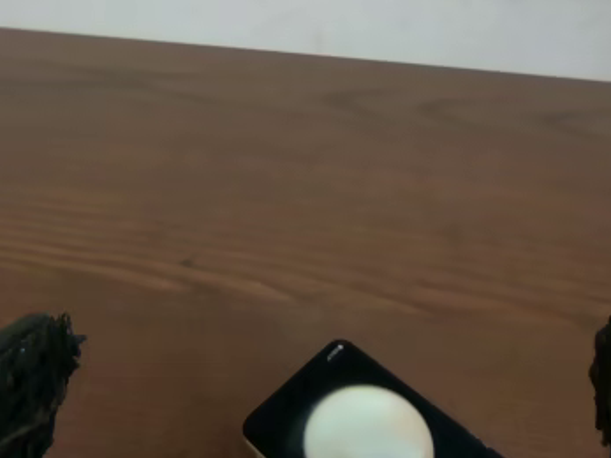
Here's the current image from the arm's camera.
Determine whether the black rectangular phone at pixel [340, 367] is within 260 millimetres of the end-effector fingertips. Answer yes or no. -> yes
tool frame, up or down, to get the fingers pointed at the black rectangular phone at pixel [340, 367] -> down
